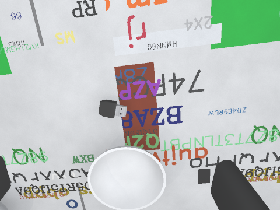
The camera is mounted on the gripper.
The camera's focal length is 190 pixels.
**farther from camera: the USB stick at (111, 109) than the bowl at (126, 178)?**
Nope

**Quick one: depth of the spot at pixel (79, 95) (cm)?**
20.7 cm

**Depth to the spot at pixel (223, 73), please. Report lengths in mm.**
206 mm

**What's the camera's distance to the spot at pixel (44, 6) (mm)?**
177 mm

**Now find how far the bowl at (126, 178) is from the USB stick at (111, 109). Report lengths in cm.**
9.6 cm

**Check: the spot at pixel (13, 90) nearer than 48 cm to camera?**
Yep

